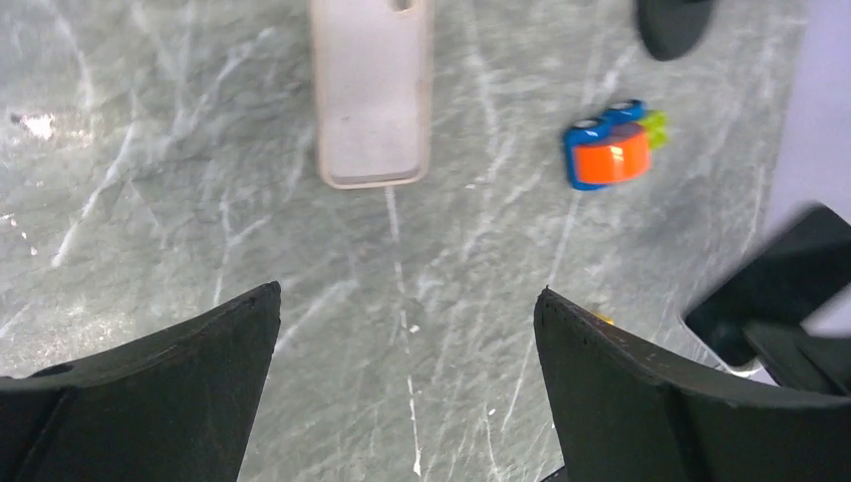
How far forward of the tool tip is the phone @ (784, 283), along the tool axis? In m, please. Looking down the gripper's axis, the fingertips are behind the phone @ (784, 283) by 0.117 meters.
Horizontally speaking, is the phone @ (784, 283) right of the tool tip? Yes
